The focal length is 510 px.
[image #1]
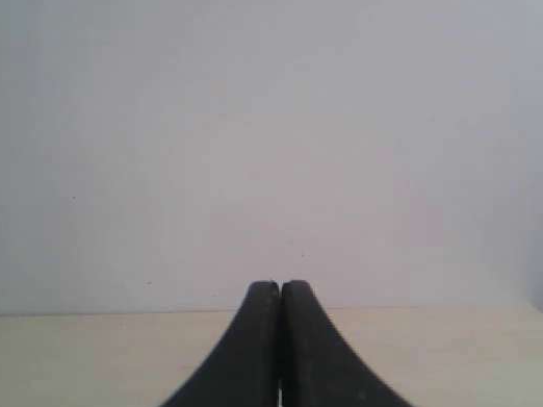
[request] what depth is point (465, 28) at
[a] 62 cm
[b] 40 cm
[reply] a
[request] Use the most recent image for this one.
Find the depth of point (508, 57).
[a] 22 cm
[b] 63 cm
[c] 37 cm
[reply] b
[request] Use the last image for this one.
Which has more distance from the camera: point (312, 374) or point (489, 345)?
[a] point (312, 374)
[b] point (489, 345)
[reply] b
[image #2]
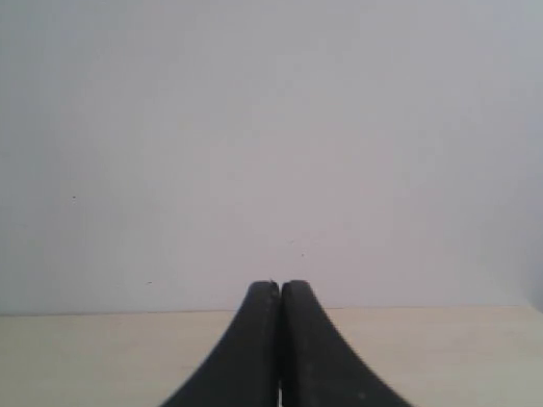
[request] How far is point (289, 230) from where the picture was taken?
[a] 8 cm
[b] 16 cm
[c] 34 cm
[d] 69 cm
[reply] d
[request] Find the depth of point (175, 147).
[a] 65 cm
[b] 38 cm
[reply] a
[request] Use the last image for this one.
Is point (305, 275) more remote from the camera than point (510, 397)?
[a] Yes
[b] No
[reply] a
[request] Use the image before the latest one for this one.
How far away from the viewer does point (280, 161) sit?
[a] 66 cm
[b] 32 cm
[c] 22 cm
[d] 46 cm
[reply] a
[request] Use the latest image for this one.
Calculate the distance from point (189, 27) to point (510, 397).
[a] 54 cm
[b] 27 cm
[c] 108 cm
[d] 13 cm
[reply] a
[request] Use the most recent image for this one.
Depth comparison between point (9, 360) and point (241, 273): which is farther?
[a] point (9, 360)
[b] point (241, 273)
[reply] b
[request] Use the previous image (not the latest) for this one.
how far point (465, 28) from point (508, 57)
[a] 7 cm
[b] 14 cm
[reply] a
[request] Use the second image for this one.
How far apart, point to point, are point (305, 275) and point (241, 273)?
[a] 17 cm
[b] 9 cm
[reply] b
